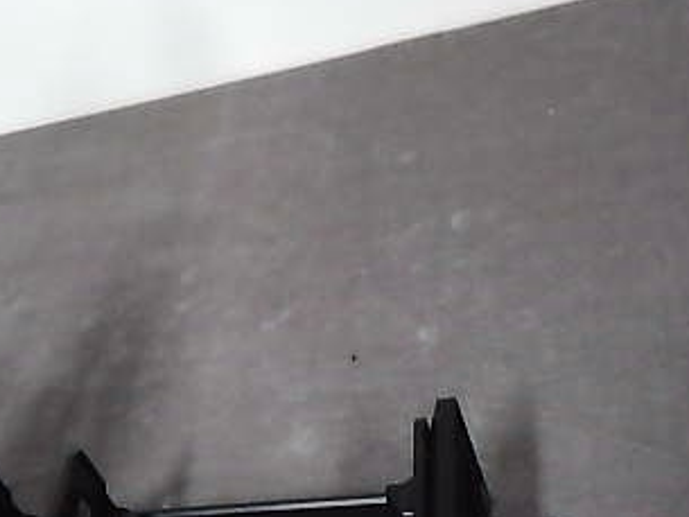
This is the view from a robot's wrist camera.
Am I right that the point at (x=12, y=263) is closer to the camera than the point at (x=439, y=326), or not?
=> No
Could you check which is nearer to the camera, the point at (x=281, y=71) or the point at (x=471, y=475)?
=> The point at (x=471, y=475)
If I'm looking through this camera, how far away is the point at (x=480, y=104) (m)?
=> Roughly 0.666 m
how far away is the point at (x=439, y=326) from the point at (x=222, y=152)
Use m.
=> Roughly 0.242 m
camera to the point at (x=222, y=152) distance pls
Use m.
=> Roughly 0.710 m
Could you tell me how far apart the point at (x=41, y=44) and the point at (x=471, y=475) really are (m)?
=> Roughly 0.504 m
